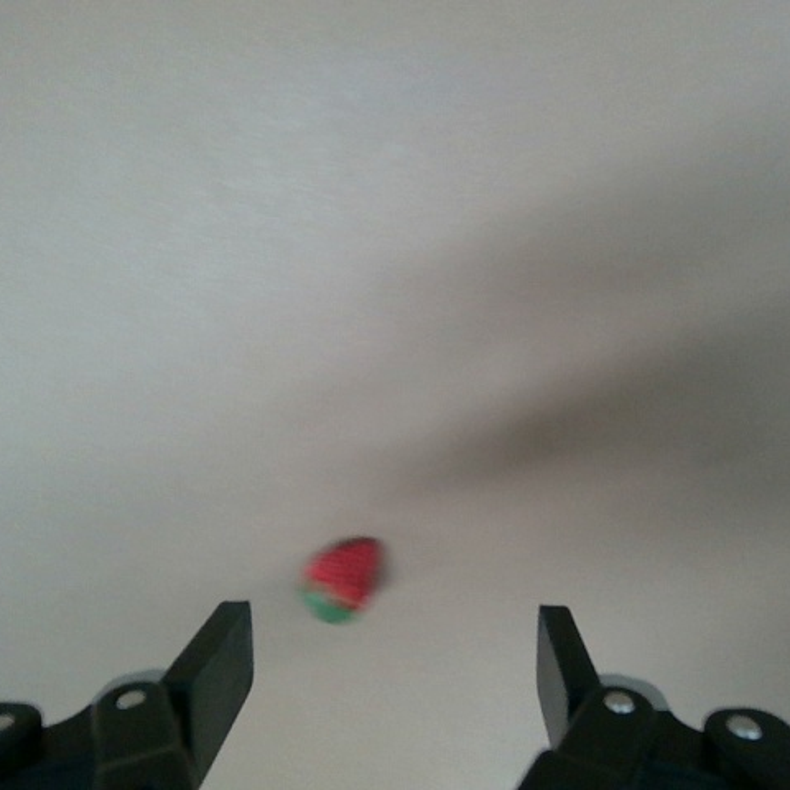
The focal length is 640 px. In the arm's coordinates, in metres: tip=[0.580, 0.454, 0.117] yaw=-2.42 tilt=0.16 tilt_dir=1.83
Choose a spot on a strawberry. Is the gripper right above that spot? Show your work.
Strawberry: at (343, 580)
Going straight down, the gripper lands at: (433, 460)
Offset right in the image ≈ -0.044 m
Offset up in the image ≈ -0.060 m
Image right, in the arm's axes = (cos(yaw), sin(yaw)) = (cos(-2.42), sin(-2.42)) = (-0.751, -0.661)
Image up, in the arm's axes = (-sin(yaw), cos(yaw)) = (0.661, -0.751)
Move = offset right · image right + offset up · image up = -0.044 · (-0.751, -0.661) + (-0.060) · (0.661, -0.751) = (-0.007, 0.074) m
New position = tip + move = (0.580, 0.454) + (-0.007, 0.074) = (0.573, 0.528) m
Distance to move = √((-0.007)² + 0.074²) = 0.074 m
Lined up (within 0.02 m)? 0.074 ≥ 0.02, so no
